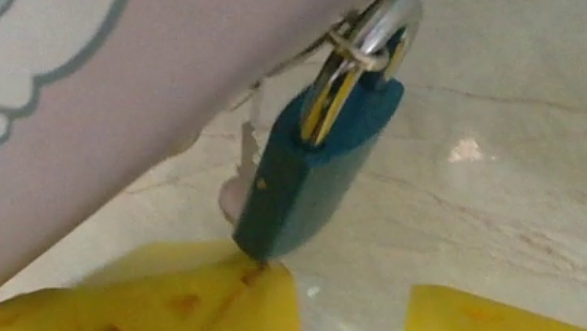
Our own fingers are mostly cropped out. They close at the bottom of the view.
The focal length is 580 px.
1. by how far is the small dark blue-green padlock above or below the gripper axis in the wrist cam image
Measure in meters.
up by 0.037 meters
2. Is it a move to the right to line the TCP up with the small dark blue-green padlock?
yes
